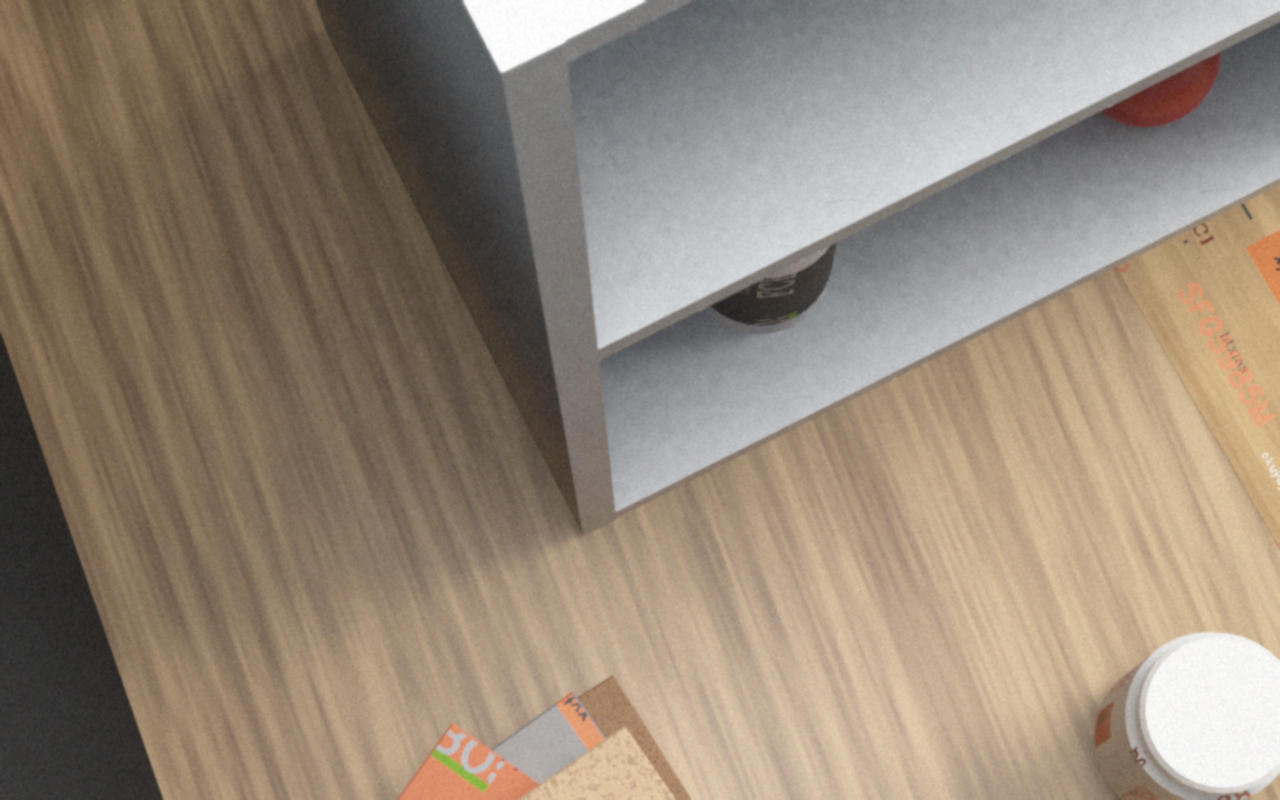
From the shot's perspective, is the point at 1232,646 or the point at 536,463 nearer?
the point at 1232,646

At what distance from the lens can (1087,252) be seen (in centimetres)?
123.1

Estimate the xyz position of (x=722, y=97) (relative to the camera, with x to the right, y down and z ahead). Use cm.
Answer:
(2.6, -9.5, 93.9)

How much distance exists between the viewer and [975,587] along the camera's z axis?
121.9 centimetres

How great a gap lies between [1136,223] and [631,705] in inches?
11.41

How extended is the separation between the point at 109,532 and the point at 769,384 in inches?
10.91

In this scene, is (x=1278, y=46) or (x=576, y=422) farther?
(x=1278, y=46)

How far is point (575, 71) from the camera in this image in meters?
0.941

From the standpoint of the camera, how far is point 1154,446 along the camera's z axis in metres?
1.230

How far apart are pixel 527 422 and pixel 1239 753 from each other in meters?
0.316

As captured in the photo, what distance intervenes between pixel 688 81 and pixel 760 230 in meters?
0.053

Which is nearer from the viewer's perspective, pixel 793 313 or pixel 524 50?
pixel 524 50

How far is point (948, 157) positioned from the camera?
3.066 feet

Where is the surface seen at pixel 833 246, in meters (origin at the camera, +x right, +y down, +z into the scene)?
(0.074, -0.059, 1.151)

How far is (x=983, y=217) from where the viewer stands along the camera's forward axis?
48.61 inches

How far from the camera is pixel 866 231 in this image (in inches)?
48.58

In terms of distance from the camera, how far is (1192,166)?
48.75 inches
